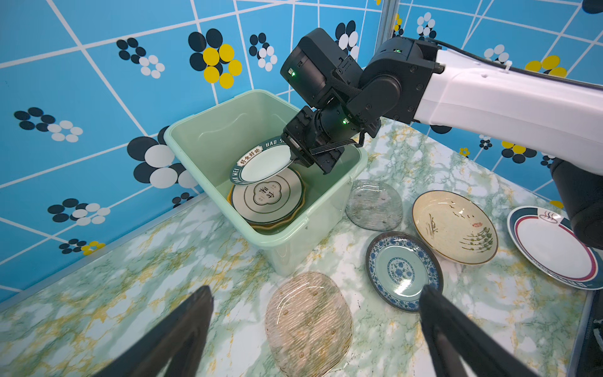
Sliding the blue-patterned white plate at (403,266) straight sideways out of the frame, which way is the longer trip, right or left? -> left
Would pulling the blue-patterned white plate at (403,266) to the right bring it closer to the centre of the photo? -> no
